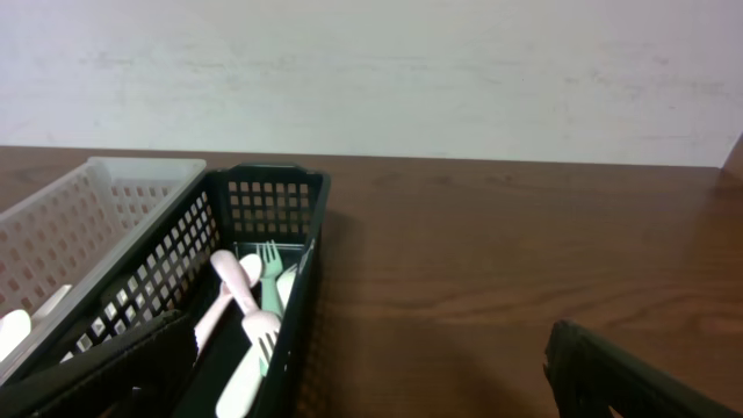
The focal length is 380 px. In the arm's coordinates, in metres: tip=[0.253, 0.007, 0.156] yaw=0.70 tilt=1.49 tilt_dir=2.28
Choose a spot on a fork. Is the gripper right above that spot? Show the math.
Fork: at (269, 254)
Where the gripper would land: below the picture
Gap right in the picture ≈ -0.103 m
Gap up in the picture ≈ 0.228 m
Picture right, in the arm's axes = (cos(yaw), sin(yaw)) = (cos(0.70), sin(0.70)) = (0.765, 0.644)
Picture up, in the arm's axes = (-sin(yaw), cos(yaw)) = (-0.644, 0.765)
Move = gap right × picture right + gap up × picture up = -0.103 × (0.765, 0.644) + 0.228 × (-0.644, 0.765) = (-0.226, 0.108) m
New position = tip + move = (0.253, 0.007) + (-0.226, 0.108) = (0.027, 0.115) m
Distance to move = √((-0.226)² + 0.108²) = 0.250 m
Lined up (within 0.02 m)? 0.250 ≥ 0.02, so no
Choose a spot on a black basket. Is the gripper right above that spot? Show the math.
Black basket: at (249, 204)
Where the gripper would land: below the picture
Gap right in the picture ≈ -0.131 m
Gap up in the picture ≈ 0.273 m
Picture right, in the arm's axes = (cos(yaw), sin(yaw)) = (cos(0.70), sin(0.70)) = (0.765, 0.644)
Picture up, in the arm's axes = (-sin(yaw), cos(yaw)) = (-0.644, 0.765)
Move = gap right × picture right + gap up × picture up = -0.131 × (0.765, 0.644) + 0.273 × (-0.644, 0.765) = (-0.276, 0.124) m
New position = tip + move = (0.253, 0.007) + (-0.276, 0.124) = (-0.023, 0.131) m
Distance to move = √((-0.276)² + 0.124²) = 0.303 m
Lined up (within 0.02 m)? 0.303 ≥ 0.02, so no
